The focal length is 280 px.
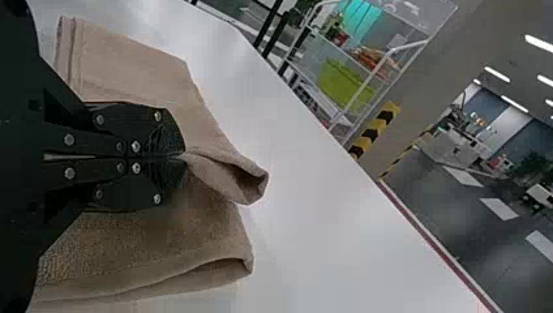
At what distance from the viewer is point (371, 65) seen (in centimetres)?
167.7

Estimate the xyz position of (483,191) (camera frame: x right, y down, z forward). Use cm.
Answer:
(466.7, 82.5, 647.2)

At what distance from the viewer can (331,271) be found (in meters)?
0.317

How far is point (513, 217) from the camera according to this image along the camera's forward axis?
590.6cm

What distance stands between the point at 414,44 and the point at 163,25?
1455mm

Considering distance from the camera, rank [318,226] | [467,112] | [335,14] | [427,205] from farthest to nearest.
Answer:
[467,112]
[427,205]
[335,14]
[318,226]

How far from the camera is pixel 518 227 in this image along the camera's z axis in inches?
212.52

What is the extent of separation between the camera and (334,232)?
0.380m

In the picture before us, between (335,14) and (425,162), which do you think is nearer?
(335,14)

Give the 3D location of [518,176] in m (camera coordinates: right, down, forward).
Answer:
(7.203, 0.649, 8.504)

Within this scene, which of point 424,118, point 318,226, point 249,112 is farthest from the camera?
point 424,118

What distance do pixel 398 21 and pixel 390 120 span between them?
0.809 meters

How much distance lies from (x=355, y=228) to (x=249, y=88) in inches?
15.35

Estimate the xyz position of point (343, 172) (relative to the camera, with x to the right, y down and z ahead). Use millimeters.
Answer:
(124, 34, 558)

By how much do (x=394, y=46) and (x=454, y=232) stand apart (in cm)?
235.7

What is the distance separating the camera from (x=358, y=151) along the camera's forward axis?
2.460 metres

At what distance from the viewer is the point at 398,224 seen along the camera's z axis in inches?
20.07

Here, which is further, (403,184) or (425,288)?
(403,184)

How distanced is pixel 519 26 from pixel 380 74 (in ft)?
5.216

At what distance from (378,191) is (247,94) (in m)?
0.342

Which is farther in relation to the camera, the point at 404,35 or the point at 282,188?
the point at 404,35

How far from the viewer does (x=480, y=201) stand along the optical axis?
5445 mm

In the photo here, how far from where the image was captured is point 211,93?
0.511 metres
